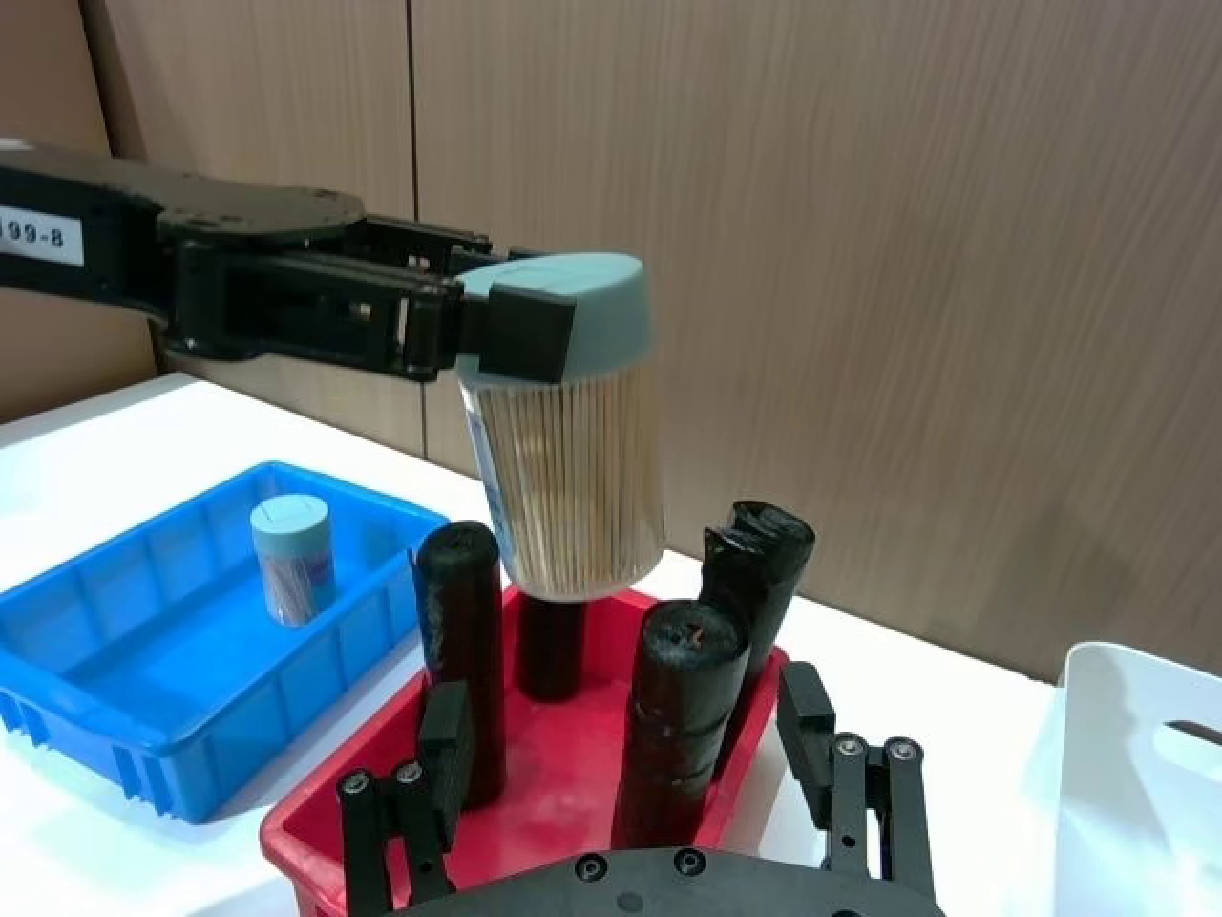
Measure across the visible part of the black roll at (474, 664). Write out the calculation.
Physical size ≈ 3.6 cm
Edge pixels: (427, 666), (501, 663)
Size in the image = √((501 − 427)² + (666 − 663)²) = 74 px
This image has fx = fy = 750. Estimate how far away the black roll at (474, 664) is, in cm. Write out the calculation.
Depth = focal length × physical size / size in the image = 750 × 3.6 / 74 = 36.5 cm
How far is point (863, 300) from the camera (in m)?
0.51
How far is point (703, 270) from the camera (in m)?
0.55
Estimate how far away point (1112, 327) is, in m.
0.45
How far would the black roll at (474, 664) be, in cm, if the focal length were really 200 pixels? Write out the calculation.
Depth = focal length × physical size / size in the image = 200 × 3.6 / 74 = 9.7 cm
